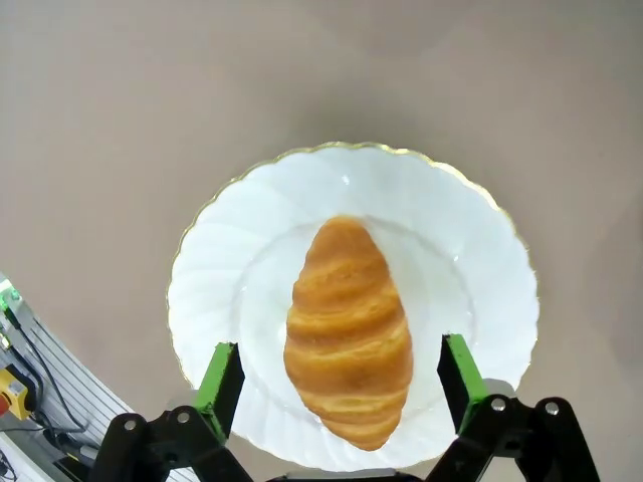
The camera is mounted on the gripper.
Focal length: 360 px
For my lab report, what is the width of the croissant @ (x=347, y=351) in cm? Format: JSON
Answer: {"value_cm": 6.2}
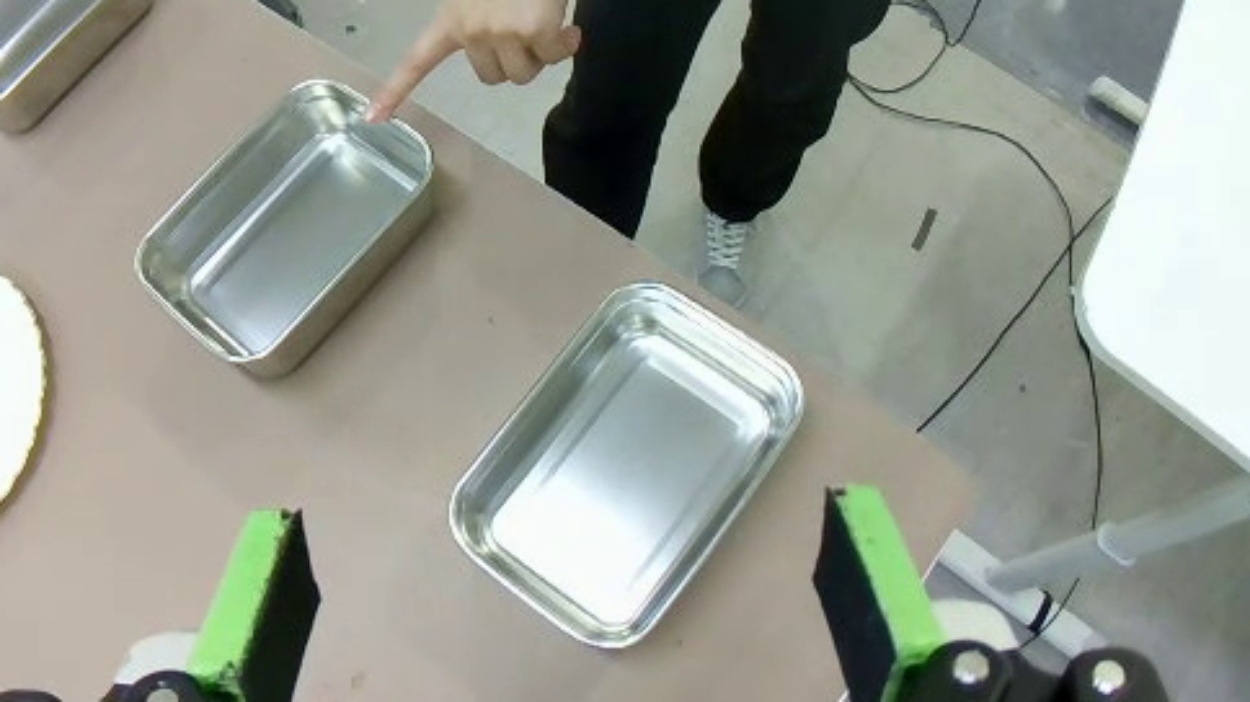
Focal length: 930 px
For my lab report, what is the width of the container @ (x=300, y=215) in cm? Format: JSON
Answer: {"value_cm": 19.0}
